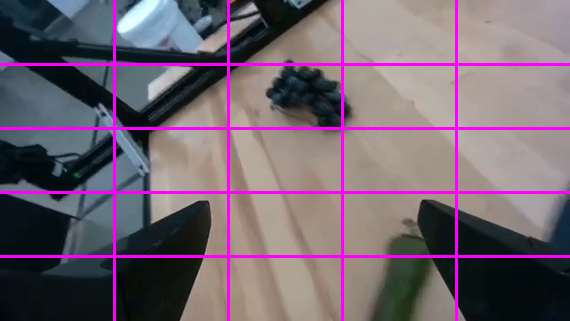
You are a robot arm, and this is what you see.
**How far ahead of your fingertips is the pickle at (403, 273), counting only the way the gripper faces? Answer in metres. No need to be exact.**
0.09 m.

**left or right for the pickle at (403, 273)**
Right.

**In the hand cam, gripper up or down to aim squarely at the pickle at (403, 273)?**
Down.

